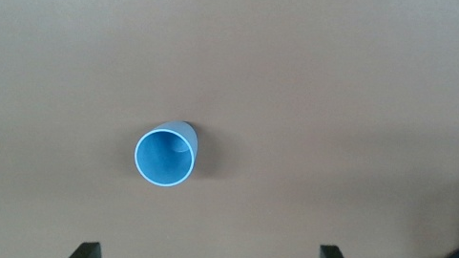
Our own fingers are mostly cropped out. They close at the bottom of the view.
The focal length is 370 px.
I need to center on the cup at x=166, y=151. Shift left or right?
left

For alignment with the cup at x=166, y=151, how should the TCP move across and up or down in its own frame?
96 mm to the left / 37 mm down

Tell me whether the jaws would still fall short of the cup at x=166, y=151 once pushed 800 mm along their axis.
No

